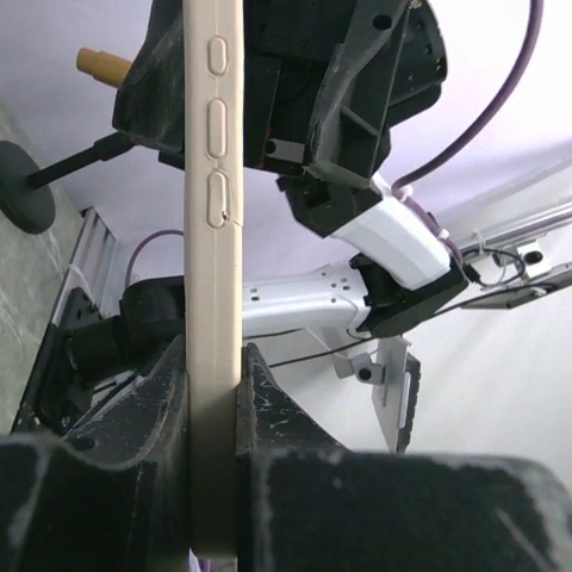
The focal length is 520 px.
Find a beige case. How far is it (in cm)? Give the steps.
Pixel: (213, 191)
Edges: (185, 278), (241, 278)
Apparent span = 241 − 185 = 56 px
Real span ≈ 1.1 cm
Depth = focal length × real span ÷ apparent span = 520 × 1.1 ÷ 56 = 10.2 cm
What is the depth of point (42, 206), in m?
0.598
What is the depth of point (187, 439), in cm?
7.8
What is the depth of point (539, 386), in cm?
138.1
